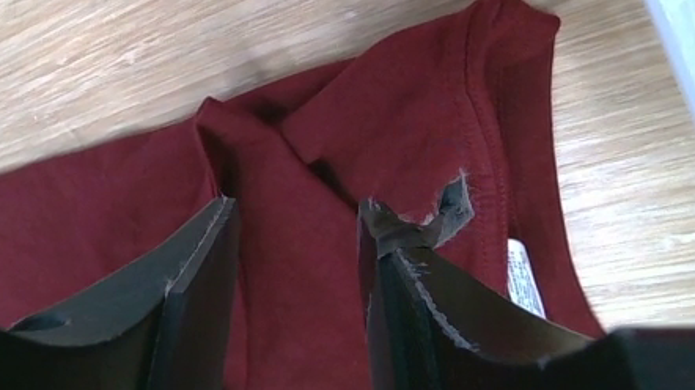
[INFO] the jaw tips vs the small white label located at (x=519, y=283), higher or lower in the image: Higher
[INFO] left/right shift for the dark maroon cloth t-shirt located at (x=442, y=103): Right: 4.5 cm
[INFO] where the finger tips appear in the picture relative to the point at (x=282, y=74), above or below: Below
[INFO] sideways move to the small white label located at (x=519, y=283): Right: 8.1 cm
